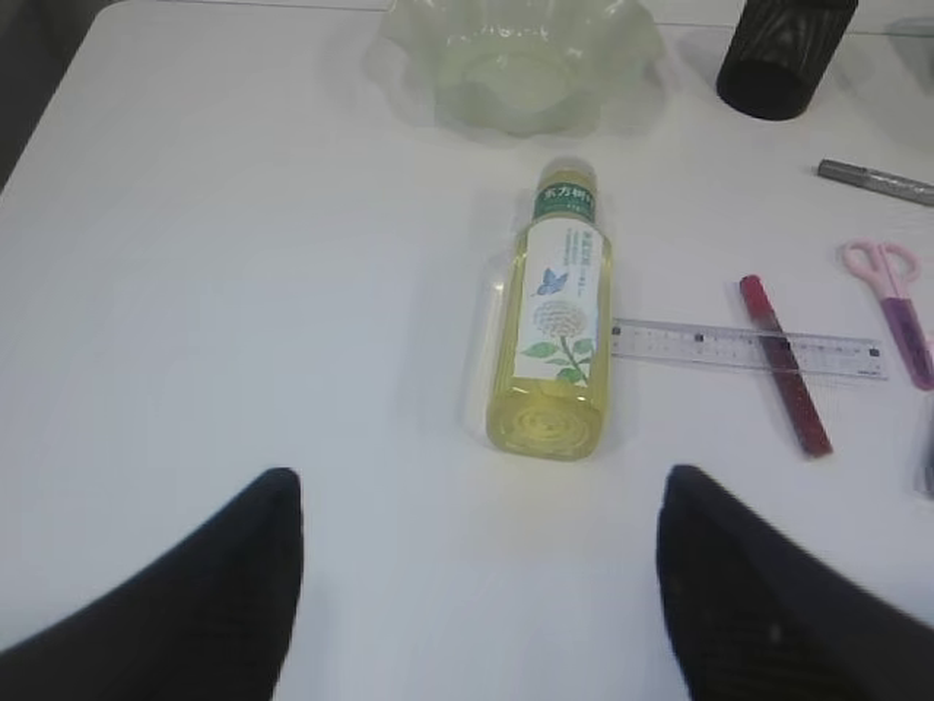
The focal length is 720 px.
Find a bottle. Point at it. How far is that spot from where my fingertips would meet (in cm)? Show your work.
Where the fingertips would meet: pixel (481, 516), depth ≈ 12.0 cm
Bottle: pixel (549, 397), depth ≈ 35.3 cm
Ahead = object depth - fingertip depth = 35.3 - 12.0 = 23.3 cm
Right of the fingertips ≈ 3.8 cm
Down from the fingertips ≈ 0.3 cm
Total distance = sqrt(ahead^2 + right^2 + down^2) = sqrt(23.3^2 + 3.8^2 + 0.3^2) = 23.6 cm
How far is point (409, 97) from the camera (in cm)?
59.8
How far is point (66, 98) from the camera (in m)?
0.57
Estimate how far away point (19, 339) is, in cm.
42.6
